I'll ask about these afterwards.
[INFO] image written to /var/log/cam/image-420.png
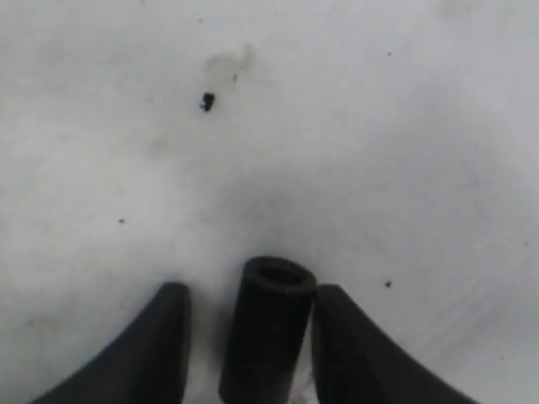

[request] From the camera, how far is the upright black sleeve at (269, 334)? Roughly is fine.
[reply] 114 mm
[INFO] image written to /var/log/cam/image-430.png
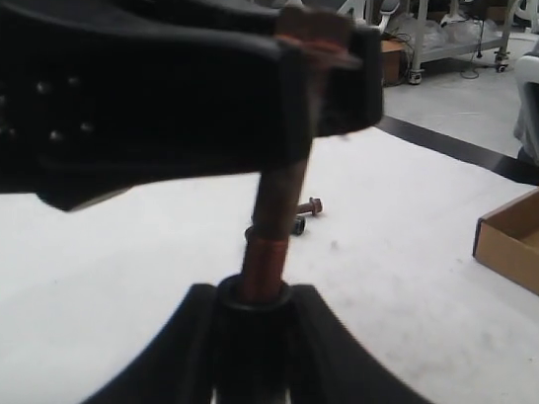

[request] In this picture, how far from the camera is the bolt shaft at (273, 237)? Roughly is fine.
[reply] 102 mm
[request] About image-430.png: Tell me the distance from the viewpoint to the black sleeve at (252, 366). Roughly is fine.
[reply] 105 mm
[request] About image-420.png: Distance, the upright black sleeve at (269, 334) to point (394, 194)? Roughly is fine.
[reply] 51 mm
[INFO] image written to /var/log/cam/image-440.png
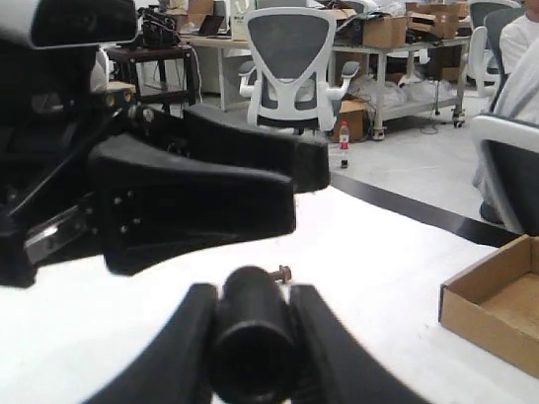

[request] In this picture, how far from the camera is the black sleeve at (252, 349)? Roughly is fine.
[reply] 94 mm
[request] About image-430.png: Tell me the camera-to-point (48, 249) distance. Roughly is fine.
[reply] 471 mm
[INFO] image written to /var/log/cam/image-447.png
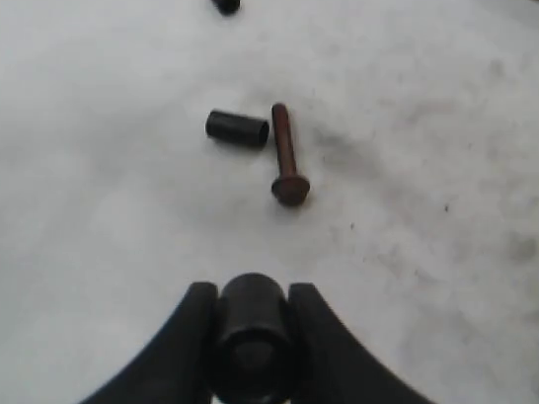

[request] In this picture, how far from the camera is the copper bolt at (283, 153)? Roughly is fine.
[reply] 268 mm
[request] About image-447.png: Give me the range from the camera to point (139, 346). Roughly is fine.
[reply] 228 mm
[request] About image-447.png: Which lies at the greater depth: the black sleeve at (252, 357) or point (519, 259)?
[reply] point (519, 259)
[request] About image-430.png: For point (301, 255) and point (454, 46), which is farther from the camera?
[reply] point (454, 46)
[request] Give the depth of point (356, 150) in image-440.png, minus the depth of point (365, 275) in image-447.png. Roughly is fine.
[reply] 3167 mm
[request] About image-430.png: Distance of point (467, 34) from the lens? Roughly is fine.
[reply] 3649 mm
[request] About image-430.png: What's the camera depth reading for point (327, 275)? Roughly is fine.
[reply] 426 mm
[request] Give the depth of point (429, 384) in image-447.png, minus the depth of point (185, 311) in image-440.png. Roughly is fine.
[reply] 109 mm
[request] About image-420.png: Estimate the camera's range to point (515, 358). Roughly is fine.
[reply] 164 mm
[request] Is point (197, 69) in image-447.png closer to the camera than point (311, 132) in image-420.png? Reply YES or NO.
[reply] NO
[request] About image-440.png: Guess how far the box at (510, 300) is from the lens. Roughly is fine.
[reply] 478 mm
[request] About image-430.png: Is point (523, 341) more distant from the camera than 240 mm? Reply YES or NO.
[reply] YES
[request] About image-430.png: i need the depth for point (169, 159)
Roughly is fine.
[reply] 107 mm
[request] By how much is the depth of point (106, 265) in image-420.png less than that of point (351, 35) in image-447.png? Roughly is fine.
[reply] 214 mm
